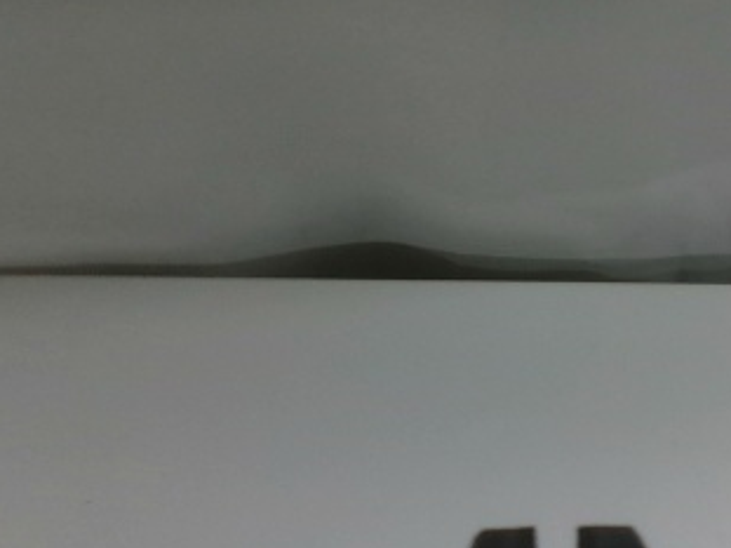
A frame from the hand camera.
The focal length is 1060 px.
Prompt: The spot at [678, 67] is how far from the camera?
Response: roughly 15.6 inches

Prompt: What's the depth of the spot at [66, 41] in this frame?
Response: roughly 14.8 inches

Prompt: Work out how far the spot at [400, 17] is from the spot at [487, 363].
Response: roughly 6.5 inches

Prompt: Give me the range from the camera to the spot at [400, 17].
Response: roughly 14.5 inches

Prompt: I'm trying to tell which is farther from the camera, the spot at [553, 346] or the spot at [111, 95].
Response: the spot at [553, 346]

